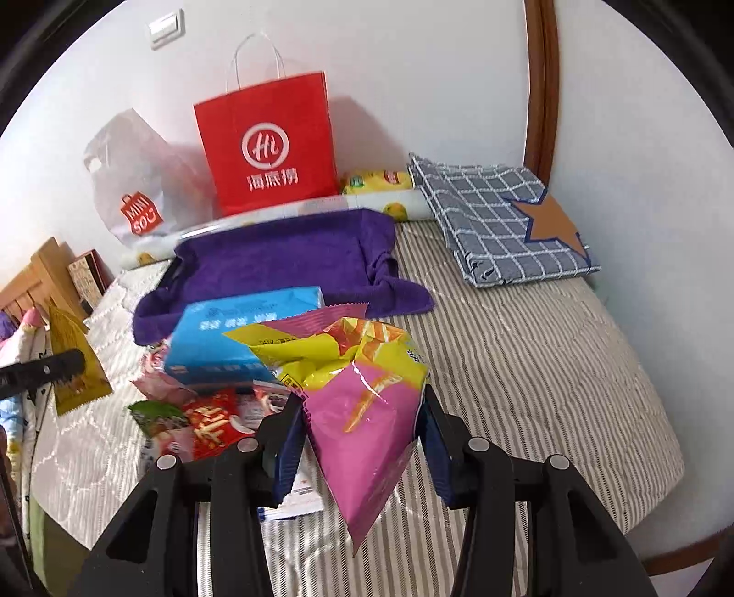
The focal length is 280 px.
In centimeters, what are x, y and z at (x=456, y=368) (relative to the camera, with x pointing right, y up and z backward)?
(9.1, -4.7, -26.1)

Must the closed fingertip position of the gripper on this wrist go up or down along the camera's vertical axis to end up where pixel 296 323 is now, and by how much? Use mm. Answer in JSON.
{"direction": "up", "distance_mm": 35}

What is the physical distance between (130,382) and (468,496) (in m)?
0.38

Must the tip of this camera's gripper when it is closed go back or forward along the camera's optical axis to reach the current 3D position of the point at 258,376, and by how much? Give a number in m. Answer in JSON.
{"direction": "forward", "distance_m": 0.099}

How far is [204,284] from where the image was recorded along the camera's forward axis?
378 mm

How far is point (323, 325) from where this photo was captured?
0.368 feet

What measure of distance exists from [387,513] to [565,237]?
1.535 ft

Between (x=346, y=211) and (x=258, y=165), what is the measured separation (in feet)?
0.60

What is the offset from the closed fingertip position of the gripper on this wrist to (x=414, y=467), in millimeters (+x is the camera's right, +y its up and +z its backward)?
(39, -80, -69)

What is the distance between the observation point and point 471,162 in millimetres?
544

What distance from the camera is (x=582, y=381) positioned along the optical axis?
0.756ft

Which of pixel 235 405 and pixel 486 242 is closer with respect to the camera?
pixel 235 405

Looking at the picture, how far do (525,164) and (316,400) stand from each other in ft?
2.38

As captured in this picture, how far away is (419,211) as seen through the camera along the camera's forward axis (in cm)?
44.7

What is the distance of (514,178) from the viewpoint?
0.45 m

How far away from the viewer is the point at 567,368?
0.801 feet

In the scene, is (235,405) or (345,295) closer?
(235,405)

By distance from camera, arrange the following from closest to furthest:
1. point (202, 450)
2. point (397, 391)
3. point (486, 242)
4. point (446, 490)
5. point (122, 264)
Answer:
point (446, 490) < point (397, 391) < point (202, 450) < point (486, 242) < point (122, 264)

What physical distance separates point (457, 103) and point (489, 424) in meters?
0.60

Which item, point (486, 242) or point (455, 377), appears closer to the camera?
point (455, 377)

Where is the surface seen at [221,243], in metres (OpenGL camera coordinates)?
(-0.243, 0.131, -0.432)

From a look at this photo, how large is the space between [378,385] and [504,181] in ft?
1.77

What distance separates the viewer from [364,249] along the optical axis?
384mm

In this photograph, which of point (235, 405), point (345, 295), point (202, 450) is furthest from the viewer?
point (345, 295)

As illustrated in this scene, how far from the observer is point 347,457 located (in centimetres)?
7.6

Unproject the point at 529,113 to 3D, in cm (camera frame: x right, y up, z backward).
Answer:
(38.6, 47.7, -43.6)

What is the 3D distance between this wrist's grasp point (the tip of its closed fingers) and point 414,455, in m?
0.11
